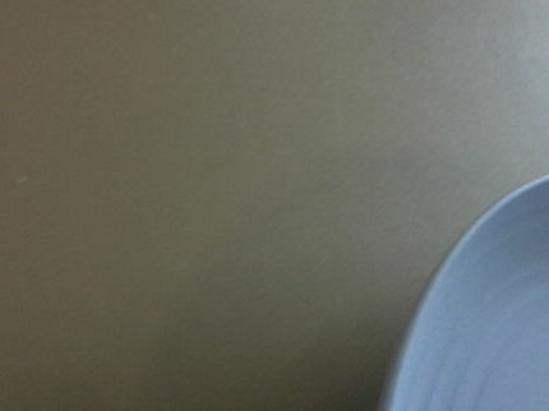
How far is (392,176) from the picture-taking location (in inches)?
9.06

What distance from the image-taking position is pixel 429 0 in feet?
0.856

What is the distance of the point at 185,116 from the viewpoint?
207mm

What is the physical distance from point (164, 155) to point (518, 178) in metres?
0.153

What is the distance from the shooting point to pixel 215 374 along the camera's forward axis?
7.44 inches

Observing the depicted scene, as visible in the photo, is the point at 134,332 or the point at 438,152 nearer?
the point at 134,332

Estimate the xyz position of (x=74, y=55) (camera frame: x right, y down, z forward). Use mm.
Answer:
(-65, -49, 200)

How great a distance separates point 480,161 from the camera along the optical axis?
0.248 m

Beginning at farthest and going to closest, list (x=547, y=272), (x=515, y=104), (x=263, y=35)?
1. (x=515, y=104)
2. (x=263, y=35)
3. (x=547, y=272)

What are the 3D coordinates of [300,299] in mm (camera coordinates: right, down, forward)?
(9, 32, 204)

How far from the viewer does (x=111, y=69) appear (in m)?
0.203

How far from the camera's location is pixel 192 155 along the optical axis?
20.5 centimetres

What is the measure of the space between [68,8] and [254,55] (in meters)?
0.065

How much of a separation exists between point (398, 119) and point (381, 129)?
0.034ft

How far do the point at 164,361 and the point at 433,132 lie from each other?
0.457 ft

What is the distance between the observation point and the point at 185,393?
185 millimetres

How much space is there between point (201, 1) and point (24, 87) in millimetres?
70

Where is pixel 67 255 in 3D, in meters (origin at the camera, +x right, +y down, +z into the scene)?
(-0.061, 0.015, 0.183)

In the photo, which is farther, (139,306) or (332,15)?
(332,15)

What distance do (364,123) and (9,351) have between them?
144 mm

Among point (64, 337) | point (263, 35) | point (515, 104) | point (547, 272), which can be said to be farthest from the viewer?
point (515, 104)

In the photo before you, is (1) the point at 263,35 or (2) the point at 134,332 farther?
(1) the point at 263,35

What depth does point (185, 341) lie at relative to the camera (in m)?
0.188
